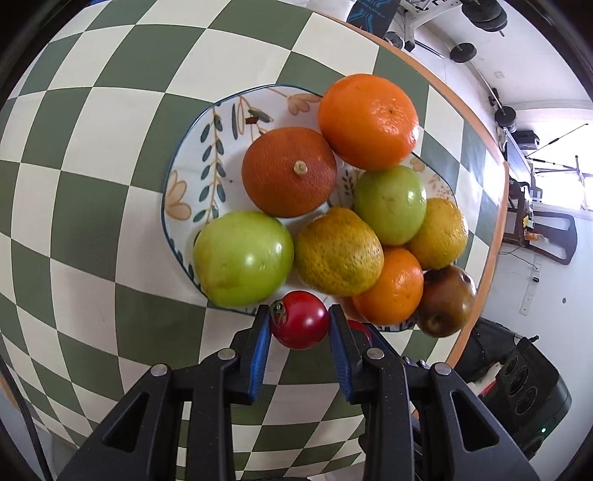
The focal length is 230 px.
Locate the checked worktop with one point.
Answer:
(92, 207)

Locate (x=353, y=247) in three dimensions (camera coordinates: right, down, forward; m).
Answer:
(0.031, -0.002, 0.123)

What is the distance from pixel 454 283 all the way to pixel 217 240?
0.181m

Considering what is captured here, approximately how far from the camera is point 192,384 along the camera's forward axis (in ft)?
0.209

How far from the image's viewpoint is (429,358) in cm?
29.1

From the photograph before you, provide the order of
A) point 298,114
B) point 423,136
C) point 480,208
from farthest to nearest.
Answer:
point 480,208
point 423,136
point 298,114

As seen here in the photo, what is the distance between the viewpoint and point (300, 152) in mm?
103

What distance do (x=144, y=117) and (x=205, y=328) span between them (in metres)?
0.175

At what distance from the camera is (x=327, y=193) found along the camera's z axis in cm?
12.1

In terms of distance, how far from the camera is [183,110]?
0.128 metres

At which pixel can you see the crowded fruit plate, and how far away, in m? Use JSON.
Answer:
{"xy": [192, 174], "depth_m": 0.125}

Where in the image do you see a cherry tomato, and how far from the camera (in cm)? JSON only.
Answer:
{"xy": [300, 319], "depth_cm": 11.6}

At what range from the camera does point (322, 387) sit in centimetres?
22.5

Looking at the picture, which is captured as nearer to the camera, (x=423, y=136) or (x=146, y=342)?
(x=146, y=342)

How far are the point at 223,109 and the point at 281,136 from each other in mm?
51

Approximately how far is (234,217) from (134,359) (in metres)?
0.170

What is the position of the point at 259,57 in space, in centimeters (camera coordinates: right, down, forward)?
(-3.2, -15.9, 13.4)

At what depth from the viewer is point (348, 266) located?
12.3 centimetres

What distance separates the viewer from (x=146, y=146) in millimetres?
125

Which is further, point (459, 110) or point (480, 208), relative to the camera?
point (480, 208)
